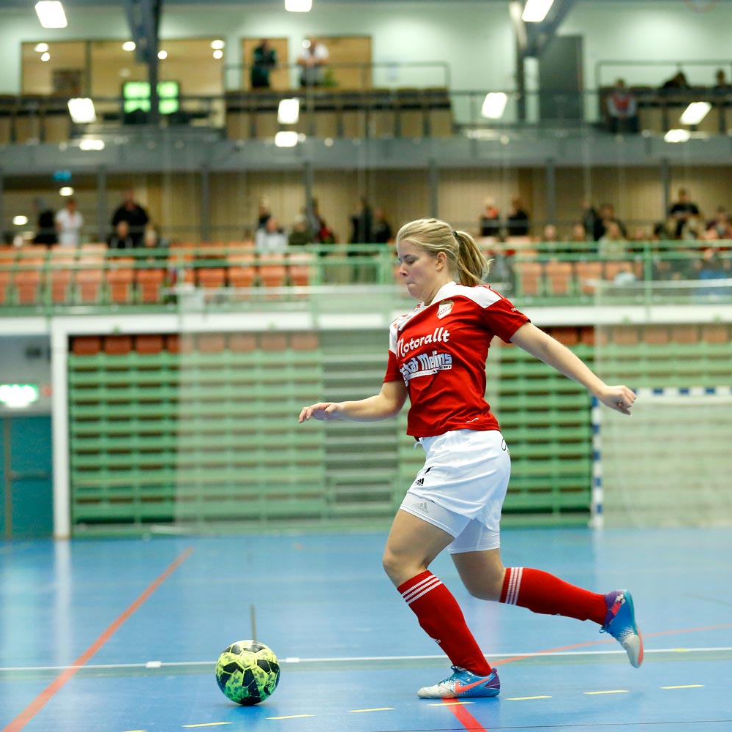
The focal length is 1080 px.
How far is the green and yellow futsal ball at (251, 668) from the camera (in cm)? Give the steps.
Endpoints: (247, 639), (247, 705)
Actual span ≈ 29.3 cm
Span in the image = 705 − 639 = 66 px
Depth = focal length × actual span ÷ span in the image = 1080 × 29.3 ÷ 66 = 479.5 cm
